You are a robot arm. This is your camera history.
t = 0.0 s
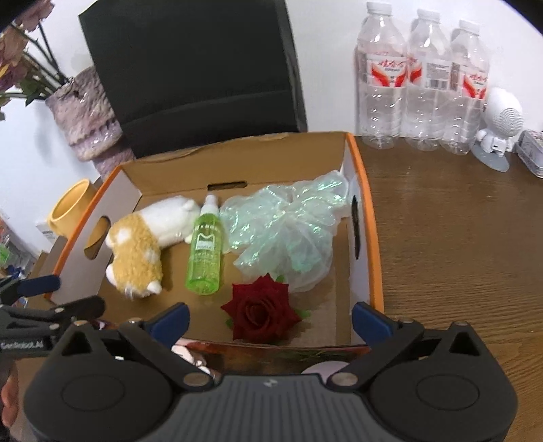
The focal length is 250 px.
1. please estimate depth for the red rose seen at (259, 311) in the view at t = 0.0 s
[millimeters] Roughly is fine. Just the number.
193
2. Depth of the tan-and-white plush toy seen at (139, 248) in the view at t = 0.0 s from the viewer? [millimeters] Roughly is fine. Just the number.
234
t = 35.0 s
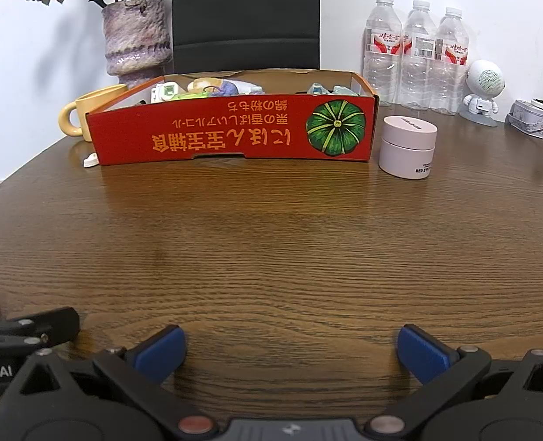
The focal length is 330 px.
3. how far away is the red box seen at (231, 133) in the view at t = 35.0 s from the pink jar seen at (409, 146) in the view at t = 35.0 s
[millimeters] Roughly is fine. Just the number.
174
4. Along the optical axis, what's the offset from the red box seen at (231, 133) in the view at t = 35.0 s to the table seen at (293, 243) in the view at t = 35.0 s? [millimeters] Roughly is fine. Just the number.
-109
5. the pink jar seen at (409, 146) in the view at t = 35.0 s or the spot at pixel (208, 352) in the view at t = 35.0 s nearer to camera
spot at pixel (208, 352) in the view at t = 35.0 s
